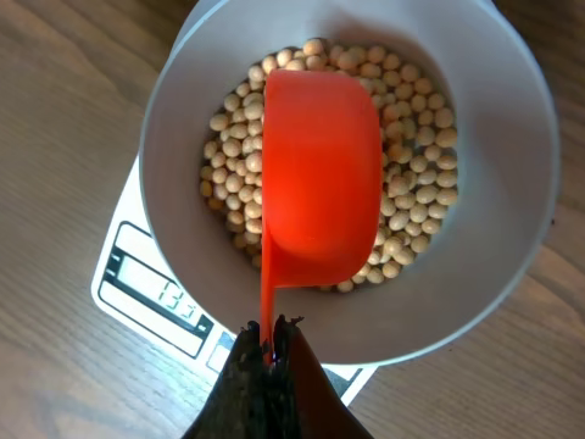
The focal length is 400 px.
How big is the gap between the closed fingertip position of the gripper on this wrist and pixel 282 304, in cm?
5.8

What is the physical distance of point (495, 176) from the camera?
132 millimetres

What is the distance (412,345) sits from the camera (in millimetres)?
122

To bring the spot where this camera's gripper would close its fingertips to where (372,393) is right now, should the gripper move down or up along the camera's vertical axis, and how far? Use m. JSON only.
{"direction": "down", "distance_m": 0.059}

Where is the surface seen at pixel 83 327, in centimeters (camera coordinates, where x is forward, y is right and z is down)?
(24.0, -13.3, 6.9)

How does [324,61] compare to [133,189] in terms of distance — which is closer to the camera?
[324,61]

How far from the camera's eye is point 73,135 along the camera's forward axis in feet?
0.71

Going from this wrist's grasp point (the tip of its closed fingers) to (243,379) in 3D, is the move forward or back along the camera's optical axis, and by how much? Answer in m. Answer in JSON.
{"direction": "back", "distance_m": 0.022}

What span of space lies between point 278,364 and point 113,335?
199mm

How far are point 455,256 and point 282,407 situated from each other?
0.312 ft

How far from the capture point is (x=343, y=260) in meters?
0.10

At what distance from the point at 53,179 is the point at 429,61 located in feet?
0.69

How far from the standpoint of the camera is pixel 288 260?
0.10 metres

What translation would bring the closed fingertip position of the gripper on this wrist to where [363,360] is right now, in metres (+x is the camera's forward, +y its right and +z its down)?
(0.029, 0.030, 0.009)

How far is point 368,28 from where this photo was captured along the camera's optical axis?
0.14 metres

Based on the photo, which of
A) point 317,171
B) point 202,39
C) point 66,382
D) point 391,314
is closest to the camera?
point 317,171

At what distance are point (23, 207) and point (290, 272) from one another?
211mm

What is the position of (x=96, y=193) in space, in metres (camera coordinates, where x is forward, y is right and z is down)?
(0.221, -0.114, -0.015)

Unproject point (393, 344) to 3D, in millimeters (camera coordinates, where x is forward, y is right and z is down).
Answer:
(126, 31, 39)

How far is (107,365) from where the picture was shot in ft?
0.79

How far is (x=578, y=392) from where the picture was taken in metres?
0.20

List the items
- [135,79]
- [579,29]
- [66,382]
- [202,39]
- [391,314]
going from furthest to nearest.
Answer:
[66,382], [135,79], [579,29], [391,314], [202,39]

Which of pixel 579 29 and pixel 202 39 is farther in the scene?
pixel 579 29

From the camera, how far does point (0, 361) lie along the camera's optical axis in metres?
0.26

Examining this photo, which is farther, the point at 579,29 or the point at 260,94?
the point at 579,29

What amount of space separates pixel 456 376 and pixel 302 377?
17.1cm

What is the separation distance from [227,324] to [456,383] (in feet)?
0.46
